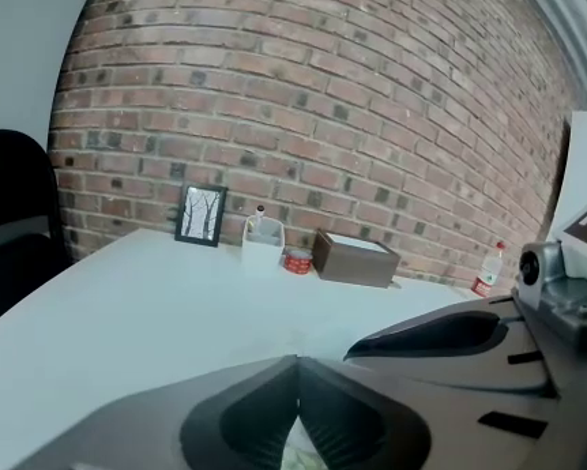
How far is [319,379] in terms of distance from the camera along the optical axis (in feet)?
0.247

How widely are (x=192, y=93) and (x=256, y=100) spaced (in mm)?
158

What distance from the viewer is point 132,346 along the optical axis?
18.3cm

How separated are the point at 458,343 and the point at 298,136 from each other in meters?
0.514

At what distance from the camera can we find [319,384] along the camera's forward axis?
0.244 feet

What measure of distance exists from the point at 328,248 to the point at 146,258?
1.289ft

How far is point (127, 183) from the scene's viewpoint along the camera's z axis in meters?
0.461

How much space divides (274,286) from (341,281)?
17.7cm

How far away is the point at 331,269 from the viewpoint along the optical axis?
0.469m

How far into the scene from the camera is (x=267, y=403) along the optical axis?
66mm

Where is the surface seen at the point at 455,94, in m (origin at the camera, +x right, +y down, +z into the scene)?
(0.514, -0.467, 0.498)

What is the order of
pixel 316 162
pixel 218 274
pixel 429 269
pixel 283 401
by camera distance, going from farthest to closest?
1. pixel 429 269
2. pixel 316 162
3. pixel 218 274
4. pixel 283 401

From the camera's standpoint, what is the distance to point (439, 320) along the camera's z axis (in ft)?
0.344

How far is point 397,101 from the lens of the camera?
49.2 cm

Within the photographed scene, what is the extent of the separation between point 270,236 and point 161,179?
0.321 meters

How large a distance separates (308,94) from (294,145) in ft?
0.436

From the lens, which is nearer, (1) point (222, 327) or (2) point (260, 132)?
(1) point (222, 327)

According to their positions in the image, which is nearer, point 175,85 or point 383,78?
point 175,85

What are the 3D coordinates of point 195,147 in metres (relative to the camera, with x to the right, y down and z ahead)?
(-0.240, -0.219, 0.468)

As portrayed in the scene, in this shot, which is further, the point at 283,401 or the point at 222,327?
the point at 222,327

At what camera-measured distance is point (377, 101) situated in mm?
487

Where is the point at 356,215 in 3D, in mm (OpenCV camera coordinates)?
(179, -56, 576)

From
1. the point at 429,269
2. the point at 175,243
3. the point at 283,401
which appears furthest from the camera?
the point at 429,269
